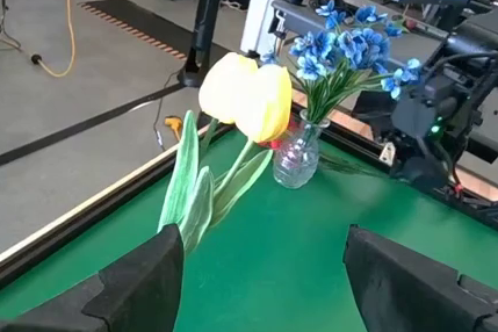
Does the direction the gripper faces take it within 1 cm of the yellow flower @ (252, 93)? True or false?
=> False.
